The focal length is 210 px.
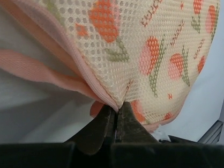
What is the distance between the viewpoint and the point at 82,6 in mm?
111

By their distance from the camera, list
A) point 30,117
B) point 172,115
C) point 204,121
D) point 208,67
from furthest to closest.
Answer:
point 204,121 > point 208,67 > point 172,115 > point 30,117

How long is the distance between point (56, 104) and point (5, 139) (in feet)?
0.119

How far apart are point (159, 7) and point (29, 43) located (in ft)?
0.314

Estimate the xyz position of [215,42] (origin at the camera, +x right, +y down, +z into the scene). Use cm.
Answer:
(19.0, -7.6, 37.0)

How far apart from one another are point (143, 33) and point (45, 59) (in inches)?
2.74

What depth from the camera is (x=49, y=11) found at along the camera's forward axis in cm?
10.0

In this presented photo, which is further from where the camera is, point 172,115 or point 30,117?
point 172,115

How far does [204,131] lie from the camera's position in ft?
1.599

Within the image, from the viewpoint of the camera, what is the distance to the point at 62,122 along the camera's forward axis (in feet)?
0.505

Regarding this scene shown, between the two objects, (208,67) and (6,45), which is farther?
(208,67)

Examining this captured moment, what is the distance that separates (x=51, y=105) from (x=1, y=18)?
0.200 ft

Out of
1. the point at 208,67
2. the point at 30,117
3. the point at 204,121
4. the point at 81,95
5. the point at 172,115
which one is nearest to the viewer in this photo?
the point at 30,117

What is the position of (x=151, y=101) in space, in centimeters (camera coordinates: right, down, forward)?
(3.2, 1.4, 16.9)

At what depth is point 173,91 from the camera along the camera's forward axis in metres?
0.190

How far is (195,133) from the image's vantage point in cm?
43.8

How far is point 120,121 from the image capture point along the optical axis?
10.1 cm

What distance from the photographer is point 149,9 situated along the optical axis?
0.480ft

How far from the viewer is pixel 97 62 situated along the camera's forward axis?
0.396ft

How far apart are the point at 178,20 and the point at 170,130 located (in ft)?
0.631

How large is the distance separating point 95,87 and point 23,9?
5.2cm

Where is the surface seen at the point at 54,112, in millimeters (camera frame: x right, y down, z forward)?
(-39, 19, 146)

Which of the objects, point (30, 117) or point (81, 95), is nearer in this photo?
point (30, 117)
